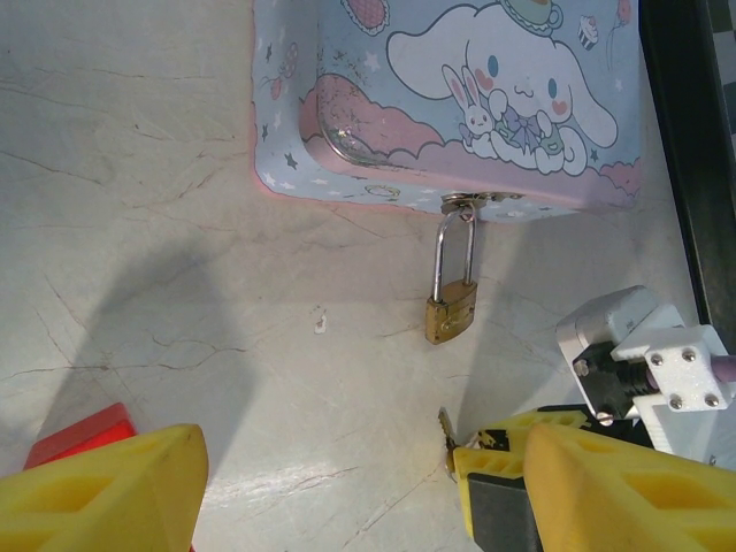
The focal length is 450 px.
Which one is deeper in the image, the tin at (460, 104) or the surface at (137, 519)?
tin at (460, 104)
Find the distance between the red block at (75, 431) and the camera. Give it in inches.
5.8
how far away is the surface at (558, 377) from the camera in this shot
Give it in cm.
29.8
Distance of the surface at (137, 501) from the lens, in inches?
2.6
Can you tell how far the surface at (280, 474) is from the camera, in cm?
19.6
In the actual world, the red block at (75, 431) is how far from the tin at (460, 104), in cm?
17.2
